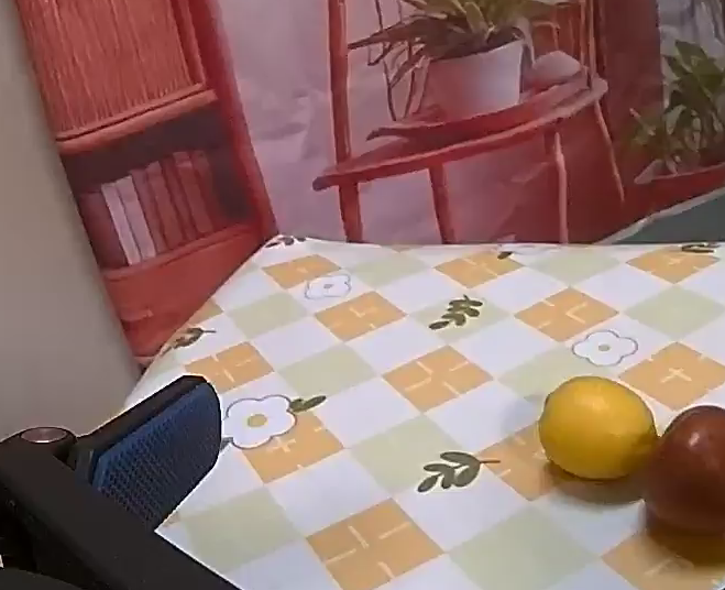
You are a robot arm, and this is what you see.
What's the range from the camera to pixel (710, 157), in inches? Roughly is fine. Return JSON. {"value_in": 50}
is pixel (120, 257) nearer to camera compared to pixel (594, 569)
Return JSON. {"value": false}
farther from camera: pixel (401, 588) than pixel (19, 348)? Return JSON. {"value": false}
What's the distance from my viewpoint to pixel (636, 291), in inches? Roughly is fine. Return JSON. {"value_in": 23}
what is distance between pixel (636, 291) and pixel (594, 569)
(Unit: inches) Roughly is fine. Return JSON. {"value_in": 11}
From the camera, how far is pixel (690, 140), in inches? Roughly is fine. Return JSON. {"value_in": 49}
Length of the straight line joining pixel (19, 348) and pixel (690, 140), in inches? Roughly is fine. Return JSON. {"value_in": 45}
